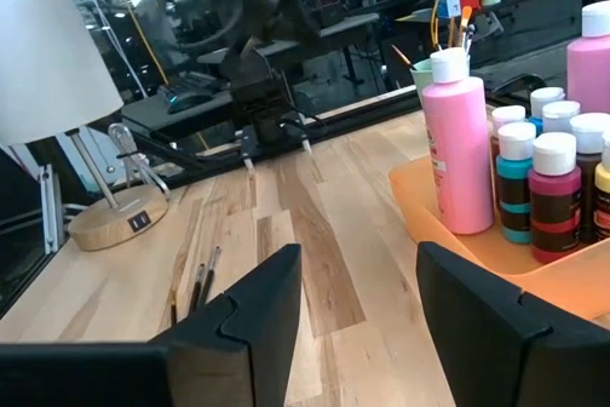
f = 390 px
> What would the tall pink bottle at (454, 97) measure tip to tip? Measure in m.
0.164 m.
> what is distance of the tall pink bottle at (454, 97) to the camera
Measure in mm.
305 mm.
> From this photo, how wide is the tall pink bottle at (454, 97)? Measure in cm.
4.5 cm.
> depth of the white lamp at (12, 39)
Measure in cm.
44.7 cm.
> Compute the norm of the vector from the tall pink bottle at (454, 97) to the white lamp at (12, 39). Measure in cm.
49.6 cm.
